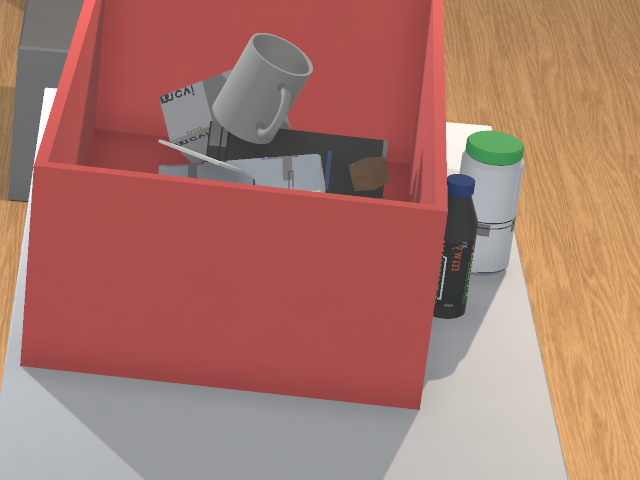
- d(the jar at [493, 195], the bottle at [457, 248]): 0.11 m
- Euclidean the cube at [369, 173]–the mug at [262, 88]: 0.15 m
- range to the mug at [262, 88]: 3.00 m
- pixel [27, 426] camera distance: 2.64 m
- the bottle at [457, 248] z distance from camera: 2.90 m
